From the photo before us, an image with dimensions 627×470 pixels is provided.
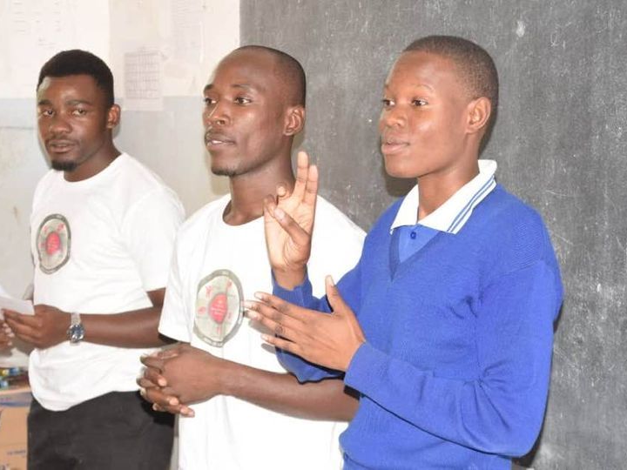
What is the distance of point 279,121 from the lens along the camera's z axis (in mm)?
2474

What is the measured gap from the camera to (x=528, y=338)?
1.54 metres

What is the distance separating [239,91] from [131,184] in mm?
955

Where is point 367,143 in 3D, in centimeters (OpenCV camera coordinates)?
(17, -28, 296)

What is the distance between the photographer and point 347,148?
3094 millimetres

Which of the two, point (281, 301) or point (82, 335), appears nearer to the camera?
point (281, 301)

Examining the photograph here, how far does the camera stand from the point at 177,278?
8.26 feet

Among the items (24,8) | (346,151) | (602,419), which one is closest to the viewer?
(602,419)

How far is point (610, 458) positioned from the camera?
198cm

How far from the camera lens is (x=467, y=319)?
65.7 inches

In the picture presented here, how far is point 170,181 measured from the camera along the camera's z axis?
4.41m

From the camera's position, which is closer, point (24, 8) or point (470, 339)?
point (470, 339)

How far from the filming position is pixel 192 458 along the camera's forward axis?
2319mm

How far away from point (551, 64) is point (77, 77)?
204 centimetres

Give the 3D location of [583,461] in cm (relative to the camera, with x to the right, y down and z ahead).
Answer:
(57, 48, 207)

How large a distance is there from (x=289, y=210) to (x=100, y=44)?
3556 mm

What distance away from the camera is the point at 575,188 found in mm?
2052

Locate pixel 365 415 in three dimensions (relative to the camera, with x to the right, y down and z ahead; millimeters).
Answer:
(95, 332, 1793)

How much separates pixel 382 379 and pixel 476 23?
3.51ft

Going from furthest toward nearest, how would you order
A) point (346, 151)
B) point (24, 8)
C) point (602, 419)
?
1. point (24, 8)
2. point (346, 151)
3. point (602, 419)

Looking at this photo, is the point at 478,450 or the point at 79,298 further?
the point at 79,298

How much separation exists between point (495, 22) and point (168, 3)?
7.95 ft

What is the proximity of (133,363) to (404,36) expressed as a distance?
4.52 ft
